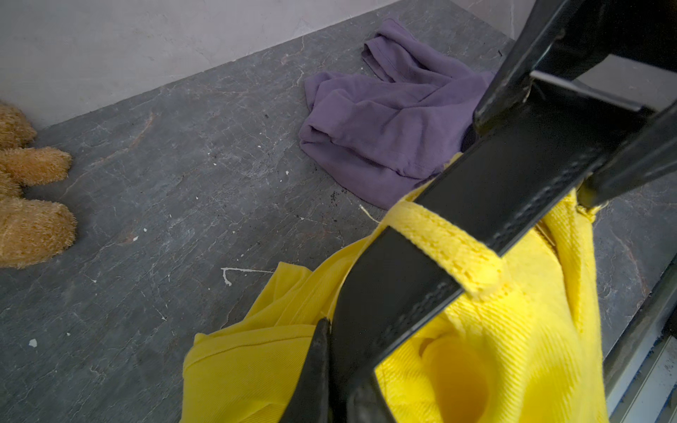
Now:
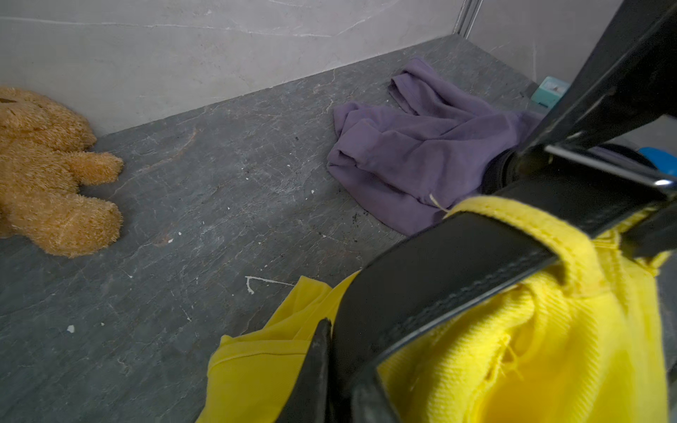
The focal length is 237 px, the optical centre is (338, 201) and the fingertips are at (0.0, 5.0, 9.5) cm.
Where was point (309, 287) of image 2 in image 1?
[289, 273]
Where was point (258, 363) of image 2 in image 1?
[236, 358]
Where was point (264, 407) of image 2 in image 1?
[243, 402]
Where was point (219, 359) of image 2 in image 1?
[194, 358]
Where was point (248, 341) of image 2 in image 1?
[224, 336]
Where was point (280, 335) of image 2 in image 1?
[259, 325]
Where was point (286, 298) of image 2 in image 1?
[265, 286]
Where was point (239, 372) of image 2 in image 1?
[215, 369]
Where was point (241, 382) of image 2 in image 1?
[219, 379]
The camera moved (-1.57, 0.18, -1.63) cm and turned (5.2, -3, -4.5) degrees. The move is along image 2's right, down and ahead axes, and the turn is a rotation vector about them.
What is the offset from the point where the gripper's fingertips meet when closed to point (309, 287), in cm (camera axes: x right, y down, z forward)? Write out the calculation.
In image 1: (289, 273)
Lens distortion: small
Without the rotation = (289, 273) rotated by (-5.2, 3, 4.5) degrees = (294, 293)
Shift in x = 294 - 309 = -15 px
Pixels from centre = 294 - 338 = -44 px
Depth = (focal length · move right - pixels from centre · move ahead) / shift = (237 · (-1.57) - (-44) · (-1.63)) / (-15) = (-372.09 - 71.72) / (-15) = -443.81 / (-15) = 29.6 cm
Right of the camera ≈ -3.5 cm
Down from the camera ≈ 10.1 cm
From the fingertips = (right, down, depth) - fingertips = (-3.5, 10.1, 29.6) - (0.0, 5.0, 9.5) = (-3.5, 5.1, 20.1) cm
Between the fingers? no
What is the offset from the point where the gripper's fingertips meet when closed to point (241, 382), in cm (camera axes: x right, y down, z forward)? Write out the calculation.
In image 1: (219, 379)
Lens distortion: small
Without the rotation = (219, 379) rotated by (-5.2, 3, 4.5) degrees = (211, 399)
Shift in x = 211 - 241 = -30 px
Pixels from centre = 211 - 338 = -127 px
Depth = (focal length · move right - pixels from centre · move ahead) / shift = (237 · (-1.57) - (-127) · (-1.63)) / (-30) = (-372.09 - 207.01) / (-30) = -579.1 / (-30) = 19.3 cm
Right of the camera ≈ -7.9 cm
Down from the camera ≈ 13.8 cm
From the fingertips = (right, down, depth) - fingertips = (-7.9, 13.8, 19.3) - (0.0, 5.0, 9.5) = (-7.9, 8.8, 9.8) cm
Between the fingers? no
